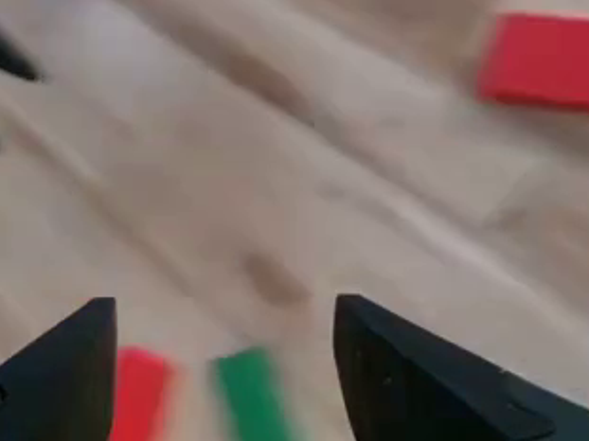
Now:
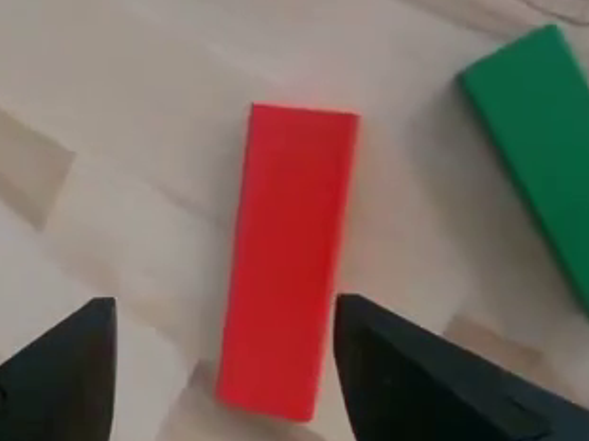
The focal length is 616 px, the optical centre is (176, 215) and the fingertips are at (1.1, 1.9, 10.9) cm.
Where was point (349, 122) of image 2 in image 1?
[167, 365]
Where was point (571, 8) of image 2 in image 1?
[277, 336]
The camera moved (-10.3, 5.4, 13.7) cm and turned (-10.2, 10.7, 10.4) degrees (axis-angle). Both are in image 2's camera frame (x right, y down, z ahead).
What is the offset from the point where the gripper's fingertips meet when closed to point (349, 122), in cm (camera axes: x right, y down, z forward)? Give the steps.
Same point in image 1: (167, 365)
Lens distortion: small
Without the rotation = (167, 365) rotated by (10.2, -10.7, -10.4) degrees = (70, 264)
Shift in x = 70 - 349 = -279 px
Pixels from centre = 70 - 176 = -106 px
Depth = (focal length * move right - pixels from centre * move ahead) / shift = (616 * (-10.3) - (-106) * 13.7) / (-279) = (-6344.8 - (-1452.2)) / (-279) = -4892.6 / (-279) = 17.5 cm
Right of the camera = (x - centre x) * depth / focal length = (349 - 176) * 17.5 / 616 = 4.9 cm
Down from the camera = (y - centre y) * depth / focal length = (122 - 215) * 17.5 / 616 = -2.6 cm
Offset = (right, down, depth) - fingertips = (4.9, -2.6, 17.5) - (1.1, 1.9, 10.9) = (3.8, -4.5, 6.6) cm
Between the fingers? no
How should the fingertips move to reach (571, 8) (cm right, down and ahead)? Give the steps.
Same point in image 1: (277, 336)
Lens distortion: small
Without the rotation = (277, 336) rotated by (10.2, -10.7, -10.4) degrees = (170, 215)
Shift in x = 170 - 571 = -401 px
Pixels from centre = 170 - 176 = -6 px
Depth = (focal length * move right - pixels from centre * move ahead) / shift = (616 * (-10.3) - (-6) * 13.7) / (-401) = (-6344.8 - (-82.2)) / (-401) = -6262.6 / (-401) = 15.6 cm
Right of the camera = (x - centre x) * depth / focal length = (571 - 176) * 15.6 / 616 = 10.0 cm
Down from the camera = (y - centre y) * depth / focal length = (8 - 215) * 15.6 / 616 = -5.2 cm
Offset = (right, down, depth) - fingertips = (10.0, -5.2, 15.6) - (1.1, 1.9, 10.9) = (8.9, -7.1, 4.7) cm
Between the fingers? no
